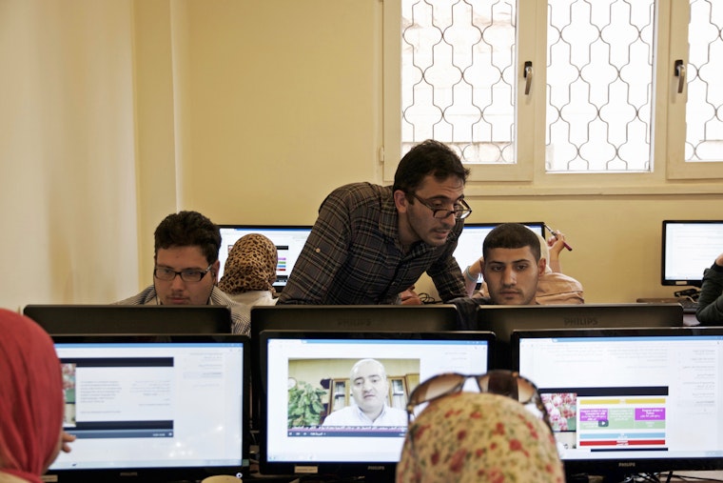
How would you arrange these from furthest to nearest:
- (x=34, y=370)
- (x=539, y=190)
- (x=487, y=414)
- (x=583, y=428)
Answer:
1. (x=539, y=190)
2. (x=583, y=428)
3. (x=34, y=370)
4. (x=487, y=414)

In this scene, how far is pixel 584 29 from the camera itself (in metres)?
4.19

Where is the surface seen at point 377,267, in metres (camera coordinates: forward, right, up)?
(2.39, 0.05, -0.09)

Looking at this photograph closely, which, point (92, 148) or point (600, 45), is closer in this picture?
point (92, 148)

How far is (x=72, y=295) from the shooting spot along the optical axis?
2.56 metres

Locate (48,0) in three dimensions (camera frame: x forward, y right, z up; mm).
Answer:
(2367, -1049, 806)

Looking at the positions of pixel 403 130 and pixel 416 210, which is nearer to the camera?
pixel 416 210

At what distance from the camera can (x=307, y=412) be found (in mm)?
1514

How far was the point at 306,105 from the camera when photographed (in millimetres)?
4109

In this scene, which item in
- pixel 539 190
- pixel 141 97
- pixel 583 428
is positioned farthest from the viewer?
pixel 539 190

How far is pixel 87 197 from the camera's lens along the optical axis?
2.68 meters

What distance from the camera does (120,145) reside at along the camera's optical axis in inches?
125

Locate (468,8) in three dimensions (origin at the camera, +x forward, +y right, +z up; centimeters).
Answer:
(417, 63, 138)

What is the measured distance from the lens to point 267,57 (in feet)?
13.4

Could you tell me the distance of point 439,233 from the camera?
2.29 metres

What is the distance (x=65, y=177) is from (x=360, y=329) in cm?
140

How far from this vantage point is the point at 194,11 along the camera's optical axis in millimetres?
4051

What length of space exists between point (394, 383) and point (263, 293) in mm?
1204

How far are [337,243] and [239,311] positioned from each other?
15.4 inches

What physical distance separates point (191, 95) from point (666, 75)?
2772 mm

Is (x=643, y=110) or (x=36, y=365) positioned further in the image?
(x=643, y=110)

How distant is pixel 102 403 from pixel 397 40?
3108mm

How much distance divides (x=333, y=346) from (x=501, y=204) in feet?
9.28
